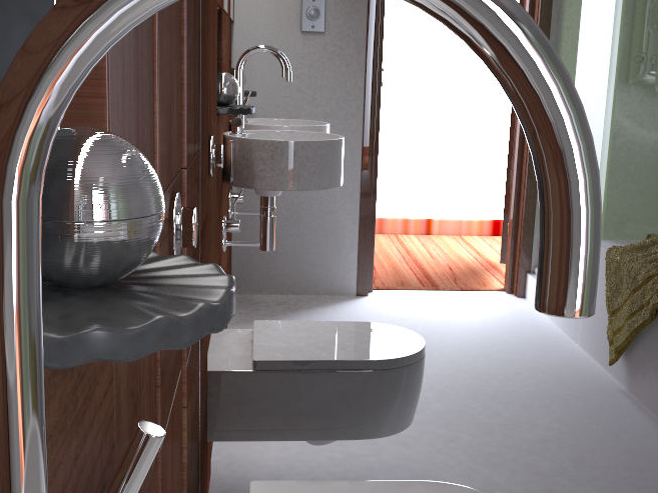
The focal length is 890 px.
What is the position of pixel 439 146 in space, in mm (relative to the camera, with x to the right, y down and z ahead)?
(210, -191, 1687)

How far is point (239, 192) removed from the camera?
66.0 inches

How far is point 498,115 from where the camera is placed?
168 centimetres

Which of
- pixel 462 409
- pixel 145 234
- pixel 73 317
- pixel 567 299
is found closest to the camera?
pixel 567 299

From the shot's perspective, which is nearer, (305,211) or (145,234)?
(145,234)

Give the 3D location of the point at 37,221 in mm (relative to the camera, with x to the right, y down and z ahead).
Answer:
(-85, -7, 260)

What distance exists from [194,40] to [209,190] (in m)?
0.30

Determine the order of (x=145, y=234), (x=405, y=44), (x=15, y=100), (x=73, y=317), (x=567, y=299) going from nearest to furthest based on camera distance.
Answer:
1. (x=15, y=100)
2. (x=567, y=299)
3. (x=73, y=317)
4. (x=145, y=234)
5. (x=405, y=44)

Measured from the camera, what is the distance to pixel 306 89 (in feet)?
5.40

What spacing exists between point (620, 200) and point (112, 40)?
1.62 metres

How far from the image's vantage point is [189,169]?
1.43m

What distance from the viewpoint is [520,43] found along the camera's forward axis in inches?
10.0

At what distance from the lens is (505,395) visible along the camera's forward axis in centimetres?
180

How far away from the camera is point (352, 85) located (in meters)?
1.65

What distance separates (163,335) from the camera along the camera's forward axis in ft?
1.67

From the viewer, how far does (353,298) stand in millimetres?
1737

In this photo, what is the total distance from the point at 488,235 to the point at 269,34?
57 centimetres

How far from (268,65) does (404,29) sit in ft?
0.85

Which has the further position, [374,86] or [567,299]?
[374,86]

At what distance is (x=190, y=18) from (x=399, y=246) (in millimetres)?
598

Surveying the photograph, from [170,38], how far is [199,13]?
466 mm

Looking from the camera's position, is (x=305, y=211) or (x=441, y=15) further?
(x=305, y=211)

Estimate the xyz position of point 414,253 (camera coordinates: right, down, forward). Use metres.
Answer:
(0.17, 0.01, 1.73)
